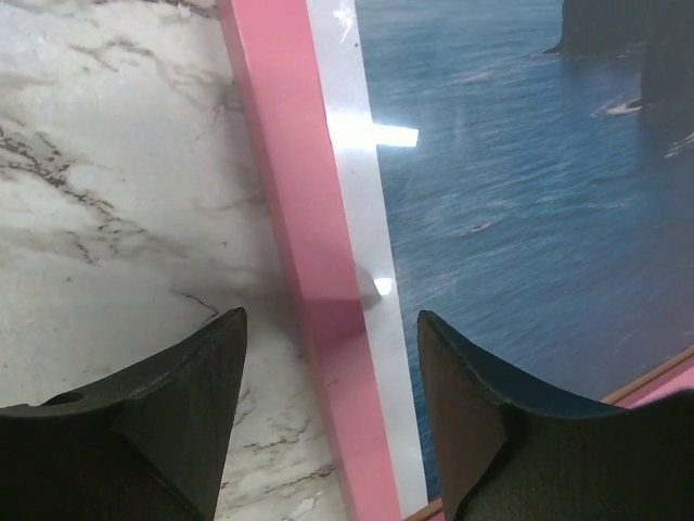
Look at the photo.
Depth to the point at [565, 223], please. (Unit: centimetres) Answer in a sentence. Measured from the camera, the point at [565, 223] is 19.9 cm away.
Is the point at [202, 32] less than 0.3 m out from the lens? Yes
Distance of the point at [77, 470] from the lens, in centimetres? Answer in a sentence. From where the picture was taken, the point at [77, 470] is about 5.8 cm away.
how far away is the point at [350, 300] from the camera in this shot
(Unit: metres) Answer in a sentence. Seen from the camera, the point at [350, 300] lies at a depth of 0.153 m.
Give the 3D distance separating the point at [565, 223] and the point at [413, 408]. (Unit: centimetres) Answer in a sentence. The point at [565, 223] and the point at [413, 408] are 11.2 cm apart.
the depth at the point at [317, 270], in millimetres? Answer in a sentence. Seen from the camera, the point at [317, 270] lies at a depth of 145 mm.
